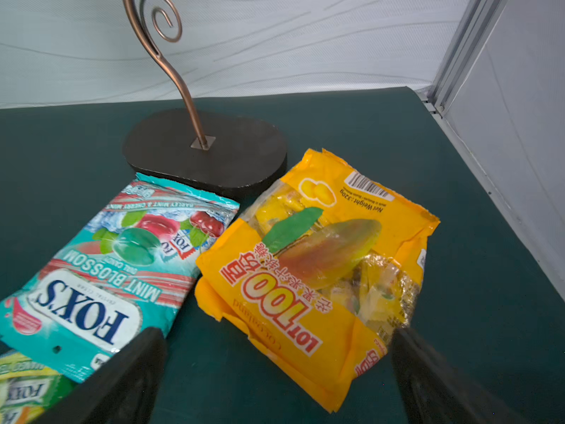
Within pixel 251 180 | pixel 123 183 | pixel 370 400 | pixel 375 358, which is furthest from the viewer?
pixel 123 183

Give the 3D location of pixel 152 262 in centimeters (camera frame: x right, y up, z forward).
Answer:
(-11.6, -4.2, 20.9)

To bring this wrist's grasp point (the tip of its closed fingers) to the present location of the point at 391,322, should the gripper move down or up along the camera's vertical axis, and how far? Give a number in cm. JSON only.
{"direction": "down", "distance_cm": 2.2}

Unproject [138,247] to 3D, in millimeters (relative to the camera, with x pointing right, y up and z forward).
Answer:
(-135, -31, 218)

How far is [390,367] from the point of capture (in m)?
0.190

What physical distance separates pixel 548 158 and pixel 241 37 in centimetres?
43.8

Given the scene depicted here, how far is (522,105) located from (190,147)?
441 mm

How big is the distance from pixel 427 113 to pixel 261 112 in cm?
26.5

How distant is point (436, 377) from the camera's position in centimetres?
7.3

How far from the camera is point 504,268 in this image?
9.37 inches

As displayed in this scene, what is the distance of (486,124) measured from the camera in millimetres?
374

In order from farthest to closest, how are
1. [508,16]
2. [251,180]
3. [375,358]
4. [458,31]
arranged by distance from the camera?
[458,31] > [508,16] > [251,180] > [375,358]

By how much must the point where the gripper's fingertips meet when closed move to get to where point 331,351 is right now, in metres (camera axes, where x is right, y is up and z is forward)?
(0.032, -0.029, 0.049)

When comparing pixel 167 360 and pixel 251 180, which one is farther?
pixel 251 180

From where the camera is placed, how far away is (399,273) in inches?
7.10

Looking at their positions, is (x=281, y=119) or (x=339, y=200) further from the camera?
(x=281, y=119)

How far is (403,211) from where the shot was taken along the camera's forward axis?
20.6 centimetres

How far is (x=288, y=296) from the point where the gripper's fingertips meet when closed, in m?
0.070

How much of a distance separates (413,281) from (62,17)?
21.18 inches

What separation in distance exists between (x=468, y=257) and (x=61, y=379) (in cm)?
35.8

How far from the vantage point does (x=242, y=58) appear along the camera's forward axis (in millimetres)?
381

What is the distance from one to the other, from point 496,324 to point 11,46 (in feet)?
2.277

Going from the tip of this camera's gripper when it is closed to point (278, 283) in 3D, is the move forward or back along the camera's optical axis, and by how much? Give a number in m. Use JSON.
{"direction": "forward", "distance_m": 0.074}

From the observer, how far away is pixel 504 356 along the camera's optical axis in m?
0.197

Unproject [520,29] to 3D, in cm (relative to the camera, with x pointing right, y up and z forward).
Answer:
(31.3, 22.6, 31.8)

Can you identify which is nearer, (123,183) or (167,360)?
(167,360)

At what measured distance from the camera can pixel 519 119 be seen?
1.081 ft
